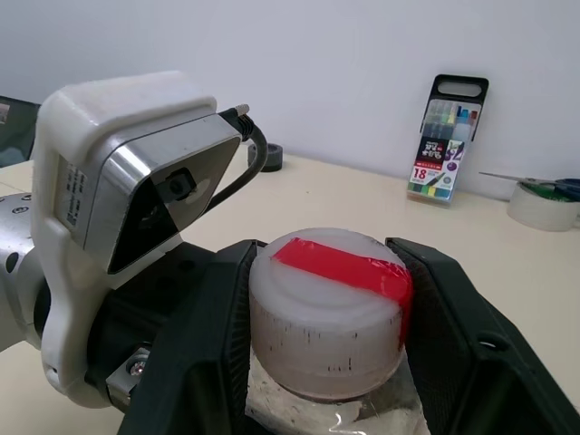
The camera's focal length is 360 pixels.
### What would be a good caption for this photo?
A robot gripper holds a white-lidded container marked with red tape above a pale table.

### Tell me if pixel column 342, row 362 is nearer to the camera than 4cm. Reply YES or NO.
NO

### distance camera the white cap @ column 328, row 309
Roughly 7.3cm

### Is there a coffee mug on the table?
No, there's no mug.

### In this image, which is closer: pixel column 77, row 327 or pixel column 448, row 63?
Pixel column 77, row 327

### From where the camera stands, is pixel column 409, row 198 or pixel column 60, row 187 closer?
Pixel column 60, row 187

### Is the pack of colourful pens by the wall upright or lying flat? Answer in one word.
Upright

